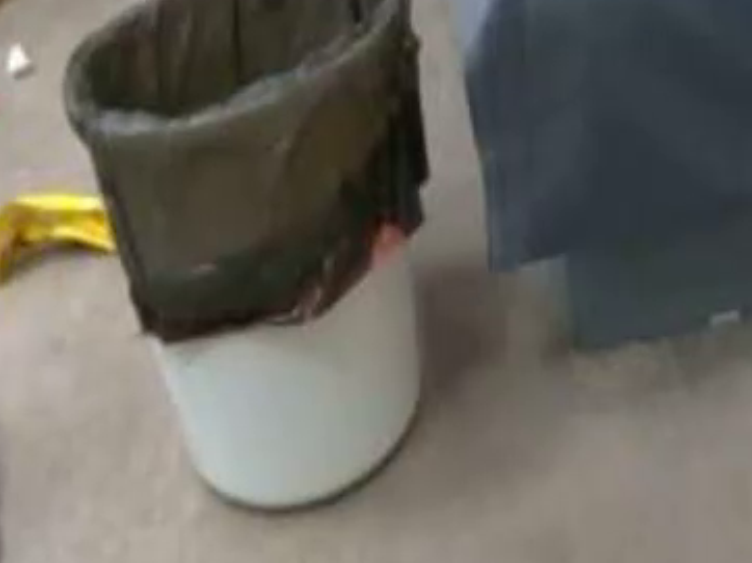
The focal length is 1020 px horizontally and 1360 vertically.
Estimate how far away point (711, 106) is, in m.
0.681
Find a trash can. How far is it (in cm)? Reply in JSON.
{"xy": [248, 109], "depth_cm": 61.6}
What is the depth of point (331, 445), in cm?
72.3
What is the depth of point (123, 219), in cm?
68.7
